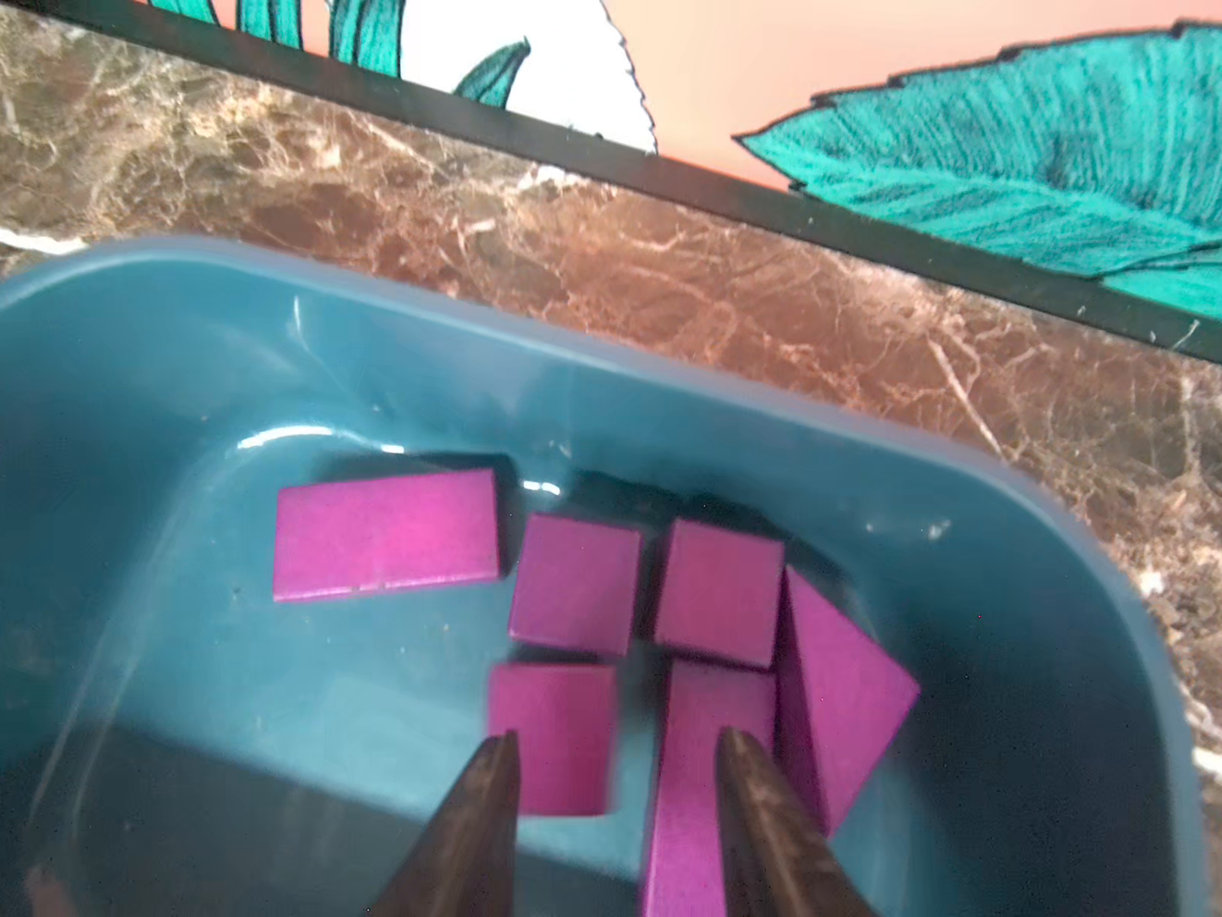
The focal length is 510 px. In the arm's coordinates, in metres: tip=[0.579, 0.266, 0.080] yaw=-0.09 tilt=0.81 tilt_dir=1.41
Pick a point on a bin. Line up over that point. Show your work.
Bin: at (121, 396)
Where the gripper would land: (605, 746)
Gap right in the image ≈ -0.119 m
Gap up in the image ≈ 0.073 m
Image right, in the arm's axes = (cos(yaw), sin(yaw)) = (cos(-0.09), sin(-0.09)) = (0.996, -0.090)
Image up, in the arm's axes = (-sin(yaw), cos(yaw)) = (0.090, 0.996)
Move = gap right × image right + gap up × image up = -0.119 × (0.996, -0.090) + 0.073 × (0.090, 0.996) = (-0.112, 0.083) m
New position = tip + move = (0.579, 0.266) + (-0.112, 0.083) = (0.467, 0.349) m
Length of the move = √((-0.112)² + 0.083²) = 0.139 m
Lined up already (within 0.02 m)? 0.139 ≥ 0.02, so no
